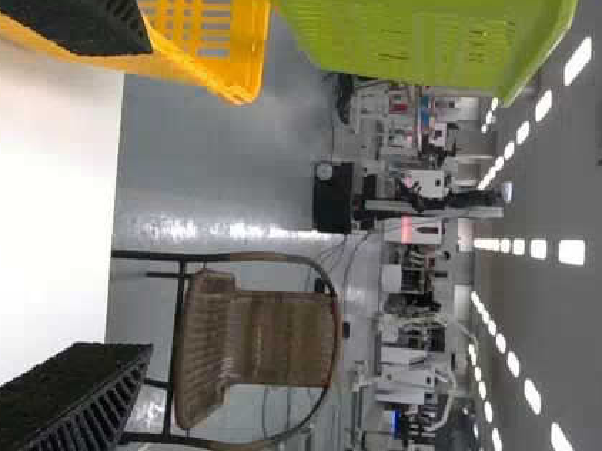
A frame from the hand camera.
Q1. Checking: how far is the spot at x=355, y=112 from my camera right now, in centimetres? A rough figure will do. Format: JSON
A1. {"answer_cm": 618}

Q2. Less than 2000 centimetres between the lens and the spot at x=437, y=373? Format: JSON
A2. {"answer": true}

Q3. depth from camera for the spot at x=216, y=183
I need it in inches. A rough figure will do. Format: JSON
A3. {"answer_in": 106}

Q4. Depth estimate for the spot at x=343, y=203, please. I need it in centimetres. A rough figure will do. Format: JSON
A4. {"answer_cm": 458}

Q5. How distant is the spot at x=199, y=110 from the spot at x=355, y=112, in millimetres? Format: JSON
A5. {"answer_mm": 3925}

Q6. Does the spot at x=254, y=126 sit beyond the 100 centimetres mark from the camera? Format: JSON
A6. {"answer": true}

